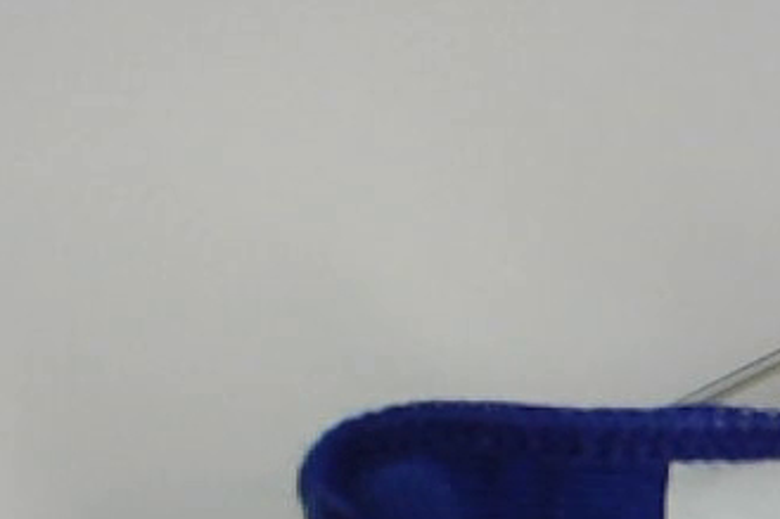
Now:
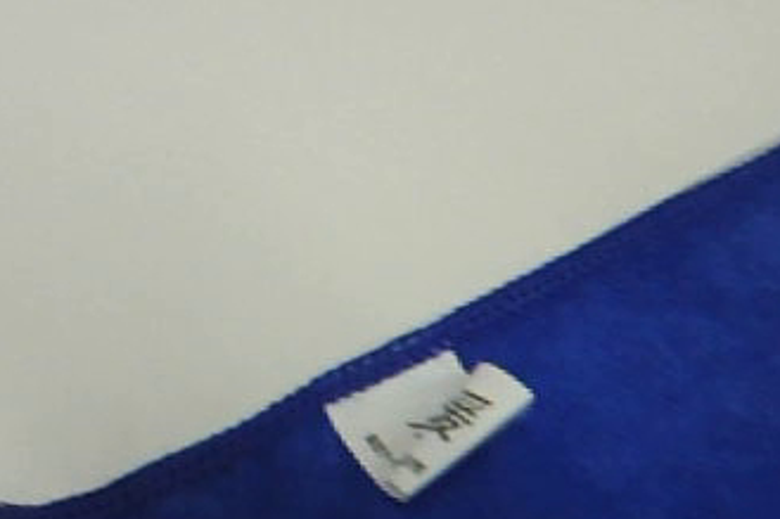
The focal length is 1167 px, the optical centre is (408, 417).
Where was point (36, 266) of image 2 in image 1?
[207, 357]
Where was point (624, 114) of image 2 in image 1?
out of view
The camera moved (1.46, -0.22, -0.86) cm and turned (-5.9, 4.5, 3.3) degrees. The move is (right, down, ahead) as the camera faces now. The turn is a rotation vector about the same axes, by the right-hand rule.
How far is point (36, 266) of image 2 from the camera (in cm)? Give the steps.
Same point in image 1: (207, 357)
Lens distortion: small
With the camera's turn undone = (207, 357) rotated by (5.9, -4.5, -3.3) degrees = (102, 248)
Parallax in x = 102 - 36 = 66 px
Pixels from centre = 102 - 408 = -306 px
Depth = (focal length * move right - pixels from centre * move ahead) / parallax = (1167 * 1.46 - (-306) * (-0.86)) / 66 = (1703.82 - 263.16) / 66 = 1440.66 / 66 = 21.8 cm
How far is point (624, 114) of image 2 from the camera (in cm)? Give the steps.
Same point in image 1: out of view, so can't triangulate
Estimated depth: about 24.3 cm
